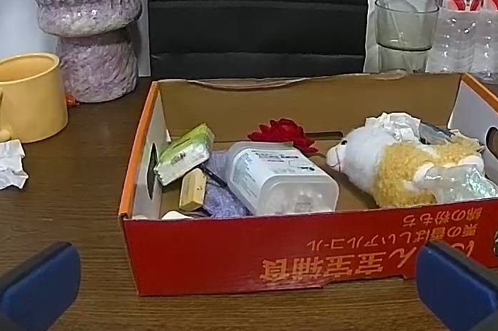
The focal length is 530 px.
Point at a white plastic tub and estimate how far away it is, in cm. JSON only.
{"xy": [281, 181], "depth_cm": 38.4}
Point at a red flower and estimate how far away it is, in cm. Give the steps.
Position in the image: (284, 133)
Edge pixels: (258, 126), (315, 142)
Span in the image = sqrt((315 - 258)^2 + (142 - 126)^2) = 59 px
Real span: about 5.4 cm
Depth = focal length * real span / span in the image = 530 * 5.4 / 59 = 48.5 cm
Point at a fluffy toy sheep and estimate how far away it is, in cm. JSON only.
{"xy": [408, 163], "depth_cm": 40.1}
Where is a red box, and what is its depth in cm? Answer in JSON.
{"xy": [344, 255], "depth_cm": 34.3}
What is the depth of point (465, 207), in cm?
33.2
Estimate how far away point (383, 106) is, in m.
0.551
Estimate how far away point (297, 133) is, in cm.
47.1
